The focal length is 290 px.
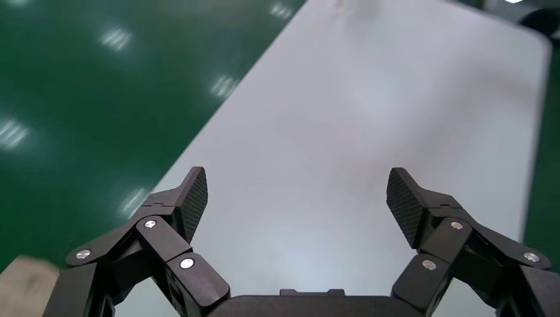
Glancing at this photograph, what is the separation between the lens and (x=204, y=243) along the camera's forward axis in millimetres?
405
